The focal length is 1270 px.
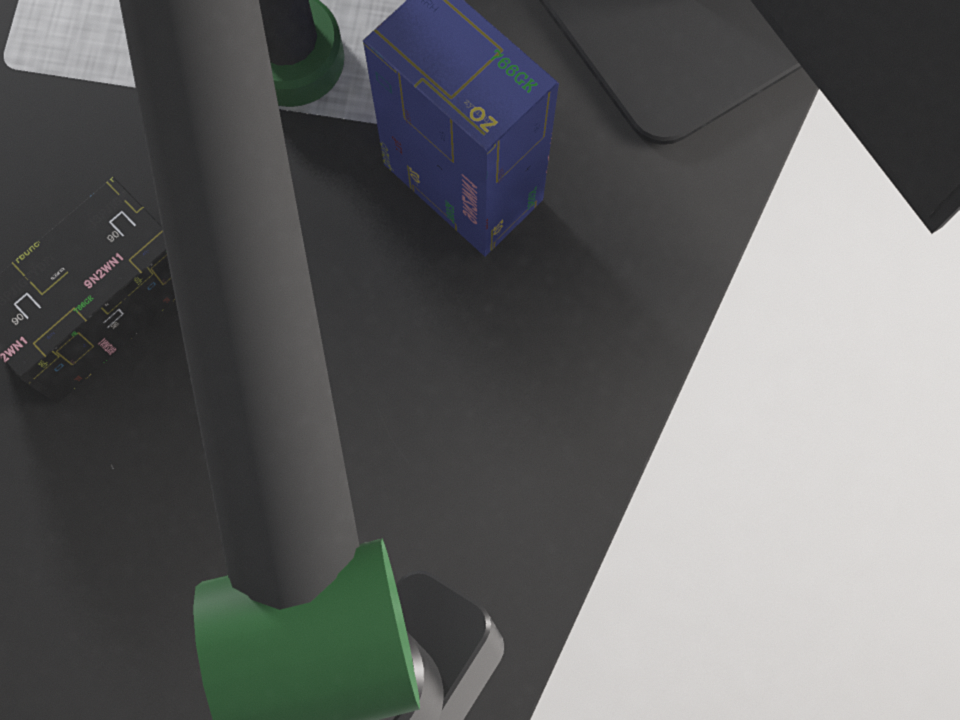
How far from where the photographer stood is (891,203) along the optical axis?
6.037 feet

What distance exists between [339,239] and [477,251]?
95 mm

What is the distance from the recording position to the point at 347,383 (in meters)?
0.842

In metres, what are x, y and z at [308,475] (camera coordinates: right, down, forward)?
(-0.054, 0.036, 0.398)

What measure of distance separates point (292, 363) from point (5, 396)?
20.12 inches

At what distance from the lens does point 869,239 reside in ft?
5.990

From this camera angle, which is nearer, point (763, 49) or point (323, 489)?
point (323, 489)

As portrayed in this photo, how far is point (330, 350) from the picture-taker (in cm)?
84.8

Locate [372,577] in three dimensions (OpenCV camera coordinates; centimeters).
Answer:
(-3.4, 6.9, 40.0)

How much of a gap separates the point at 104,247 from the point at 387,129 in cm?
19.3

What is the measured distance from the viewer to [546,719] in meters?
1.656

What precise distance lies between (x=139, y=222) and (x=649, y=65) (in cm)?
36.7

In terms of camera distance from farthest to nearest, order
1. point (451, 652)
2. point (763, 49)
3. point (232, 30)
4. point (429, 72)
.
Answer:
point (763, 49) > point (429, 72) > point (451, 652) > point (232, 30)

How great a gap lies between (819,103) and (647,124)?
3.592 feet

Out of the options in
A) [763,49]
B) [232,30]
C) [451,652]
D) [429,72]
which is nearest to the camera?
[232,30]

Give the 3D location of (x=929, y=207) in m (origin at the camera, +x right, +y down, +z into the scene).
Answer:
(0.268, -0.091, 0.755)

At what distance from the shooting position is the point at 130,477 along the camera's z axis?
826 mm

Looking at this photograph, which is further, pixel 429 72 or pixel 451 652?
pixel 429 72

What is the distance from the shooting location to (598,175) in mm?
880

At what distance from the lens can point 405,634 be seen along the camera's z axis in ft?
1.424

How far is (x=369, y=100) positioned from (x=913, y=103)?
0.372 meters

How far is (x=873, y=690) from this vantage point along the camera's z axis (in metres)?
1.667
